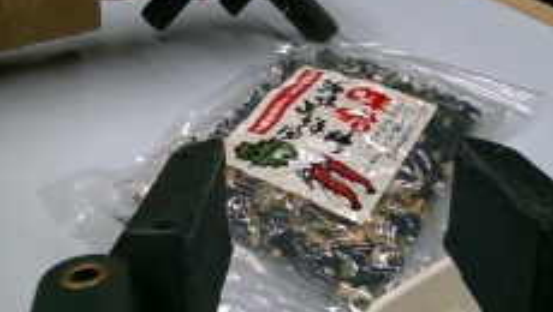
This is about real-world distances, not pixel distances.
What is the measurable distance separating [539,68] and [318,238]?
0.258 m

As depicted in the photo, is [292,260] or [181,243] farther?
[292,260]

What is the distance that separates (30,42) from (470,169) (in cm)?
36.0

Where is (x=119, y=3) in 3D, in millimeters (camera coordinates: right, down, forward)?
(-149, -146, 498)

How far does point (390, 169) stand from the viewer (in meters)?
0.290

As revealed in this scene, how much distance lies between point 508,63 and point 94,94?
1.047 ft

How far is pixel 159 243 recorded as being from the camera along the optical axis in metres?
0.071

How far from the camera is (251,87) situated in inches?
14.15

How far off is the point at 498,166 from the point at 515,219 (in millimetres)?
13

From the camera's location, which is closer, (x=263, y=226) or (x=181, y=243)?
(x=181, y=243)

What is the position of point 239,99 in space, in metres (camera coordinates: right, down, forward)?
(-0.025, -0.038, 0.350)

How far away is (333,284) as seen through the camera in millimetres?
244

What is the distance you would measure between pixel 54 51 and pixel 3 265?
218mm

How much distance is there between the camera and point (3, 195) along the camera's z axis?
315 millimetres

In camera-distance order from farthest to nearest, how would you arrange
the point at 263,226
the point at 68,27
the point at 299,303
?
the point at 68,27, the point at 263,226, the point at 299,303

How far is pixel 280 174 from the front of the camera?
28.7 cm

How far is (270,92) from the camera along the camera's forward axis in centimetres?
34.7

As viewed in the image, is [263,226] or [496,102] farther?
[496,102]

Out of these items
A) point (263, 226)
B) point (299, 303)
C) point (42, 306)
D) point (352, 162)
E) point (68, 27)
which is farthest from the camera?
point (68, 27)

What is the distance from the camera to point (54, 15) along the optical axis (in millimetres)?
358

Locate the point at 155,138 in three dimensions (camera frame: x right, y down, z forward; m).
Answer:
(-0.080, -0.012, 0.349)

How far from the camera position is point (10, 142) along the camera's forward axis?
0.351 meters

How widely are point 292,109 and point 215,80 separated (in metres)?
0.093
